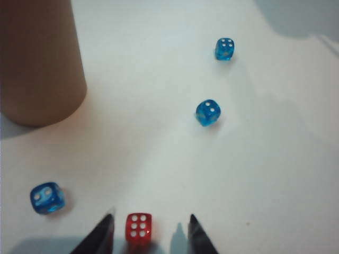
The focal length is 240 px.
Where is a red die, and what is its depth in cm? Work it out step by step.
Position in the image: (139, 228)
Edges: (125, 230), (151, 230)
Apparent size = 151 - 125 = 26 px
Actual size ≈ 1.2 cm
Distance from the camera = focal length × actual size / apparent size = 240 × 1.2 / 26 = 11.1 cm
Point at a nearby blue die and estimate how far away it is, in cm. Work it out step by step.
Position in the image: (48, 197)
Edges: (42, 184), (52, 212)
Apparent size = √((52 - 42)² + (212 - 184)²) = 30 px
Actual size ≈ 1.5 cm
Distance from the camera = focal length × actual size / apparent size = 240 × 1.5 / 30 = 12.0 cm
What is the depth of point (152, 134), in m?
0.15
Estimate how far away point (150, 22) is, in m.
0.20
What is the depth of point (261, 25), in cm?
20.7
